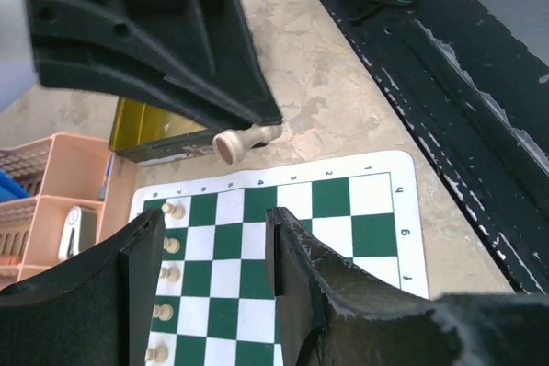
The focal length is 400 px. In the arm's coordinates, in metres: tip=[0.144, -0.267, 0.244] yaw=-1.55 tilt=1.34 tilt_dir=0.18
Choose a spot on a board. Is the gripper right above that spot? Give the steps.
Board: at (342, 204)
Where the gripper would land: (382, 288)
Gap right in the image ≈ -0.024 m
Gap up in the image ≈ 0.076 m
Image right, in the arm's axes = (cos(yaw), sin(yaw)) = (cos(-1.55), sin(-1.55)) = (0.021, -1.000)
Image up, in the arm's axes = (-sin(yaw), cos(yaw)) = (1.000, 0.021)
Move = gap right × image right + gap up × image up = -0.024 × (0.021, -1.000) + 0.076 × (1.000, 0.021) = (0.075, 0.026) m
New position = tip + move = (0.144, -0.267) + (0.075, 0.026) = (0.219, -0.241) m
Length of the move = √(0.075² + 0.026²) = 0.079 m
Lined up (within 0.02 m)? 0.079 ≥ 0.02, so no
